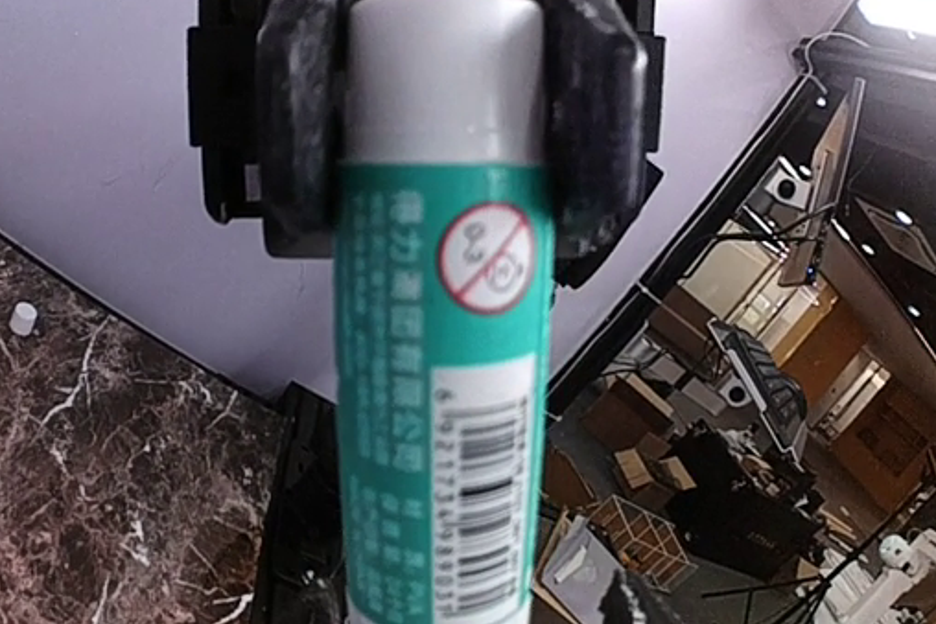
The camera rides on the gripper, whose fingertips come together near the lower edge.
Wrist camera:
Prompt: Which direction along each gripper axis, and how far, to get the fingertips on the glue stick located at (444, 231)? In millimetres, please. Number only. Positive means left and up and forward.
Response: [4, 68, -11]

